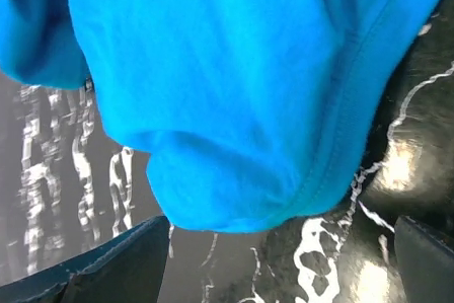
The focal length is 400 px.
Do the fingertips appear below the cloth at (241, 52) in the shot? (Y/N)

Y.

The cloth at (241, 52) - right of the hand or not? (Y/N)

N.

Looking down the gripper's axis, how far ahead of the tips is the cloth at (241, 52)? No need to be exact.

0.04 m.

